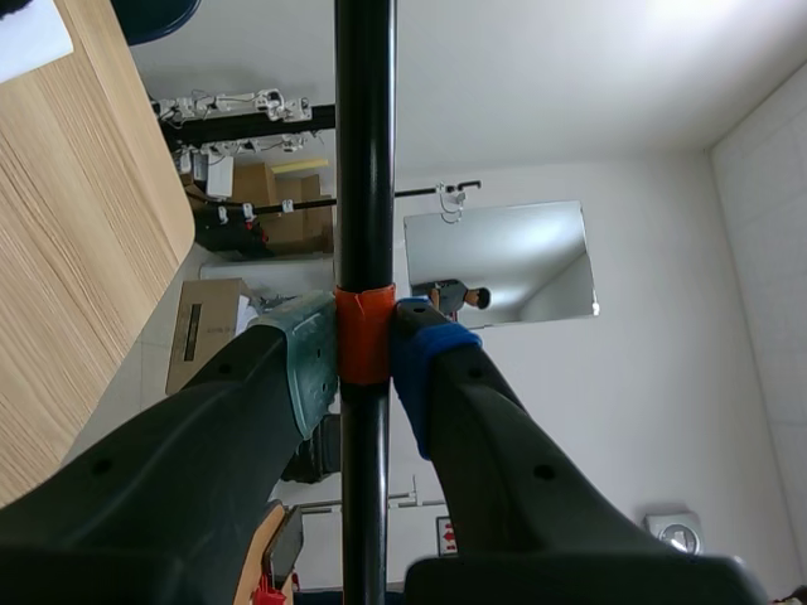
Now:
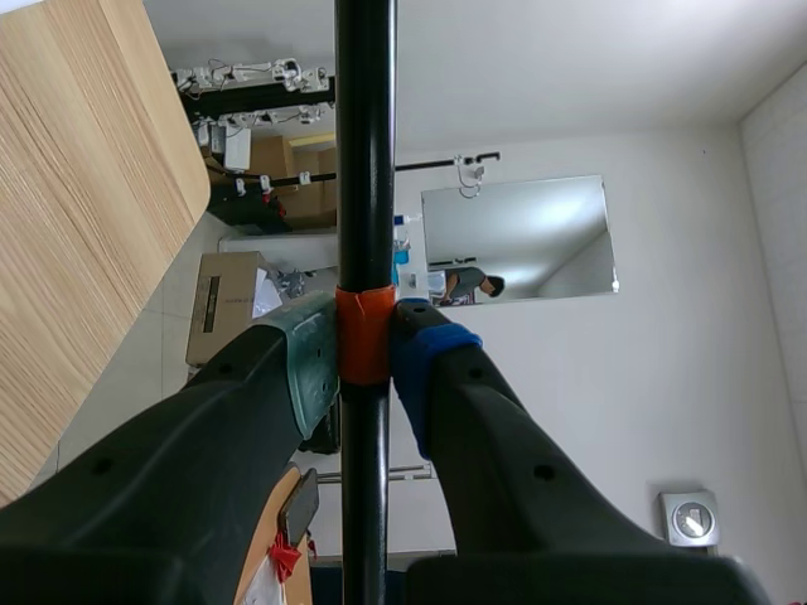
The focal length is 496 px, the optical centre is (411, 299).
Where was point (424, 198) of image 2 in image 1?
[407, 224]
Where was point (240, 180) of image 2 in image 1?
[222, 208]
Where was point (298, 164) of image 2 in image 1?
[280, 191]
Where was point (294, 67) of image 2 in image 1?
[277, 97]
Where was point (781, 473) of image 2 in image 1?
[762, 491]
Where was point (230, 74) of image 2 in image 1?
[213, 105]
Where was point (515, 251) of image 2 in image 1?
[496, 274]
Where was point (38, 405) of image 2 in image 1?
[17, 464]
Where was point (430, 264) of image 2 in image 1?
[413, 286]
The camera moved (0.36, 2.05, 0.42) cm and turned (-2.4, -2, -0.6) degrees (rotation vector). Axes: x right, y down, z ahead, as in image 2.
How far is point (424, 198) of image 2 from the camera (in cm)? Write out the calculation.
Match in image 1: (407, 224)
Lens distortion: small
With the camera's turn undone = (407, 224) rotated by (2.4, 2, 0.6) degrees = (425, 203)
Parallax in y = 203 - 198 = 5 px, too small to triangulate
Depth by eye ≈ 258.5 cm
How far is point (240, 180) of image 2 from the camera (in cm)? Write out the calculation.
Match in image 1: (222, 208)
Lens distortion: small
With the camera's turn undone = (222, 208) rotated by (2.4, 2, 0.6) degrees = (241, 186)
Parallax in y = 186 - 180 = 6 px, too small to triangulate
Depth by eye ≈ 176.3 cm
